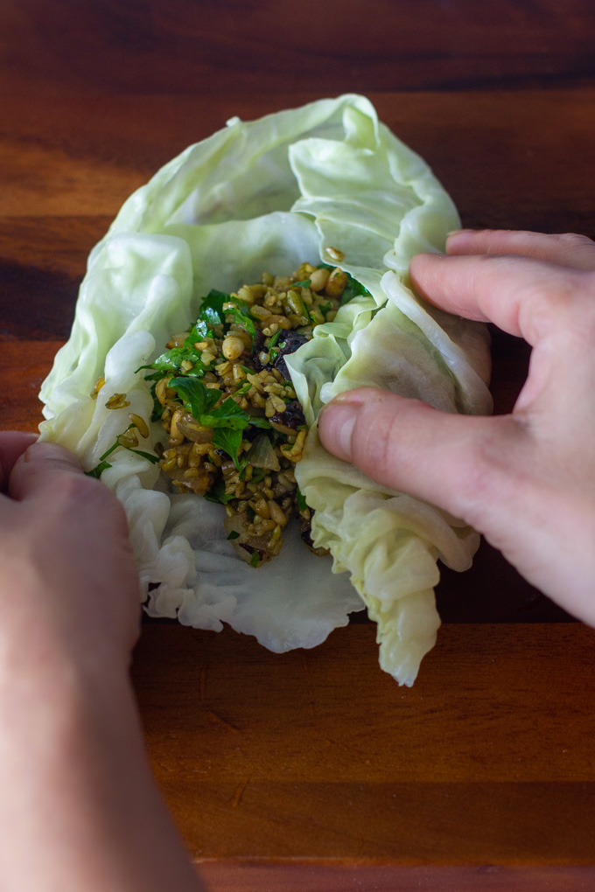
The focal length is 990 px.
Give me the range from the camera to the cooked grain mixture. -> 31.4 centimetres.
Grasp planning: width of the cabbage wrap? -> 14.6 centimetres.
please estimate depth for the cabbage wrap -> 31.7 centimetres.
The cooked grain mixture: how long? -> 8.9 centimetres.
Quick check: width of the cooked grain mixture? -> 5.9 centimetres.
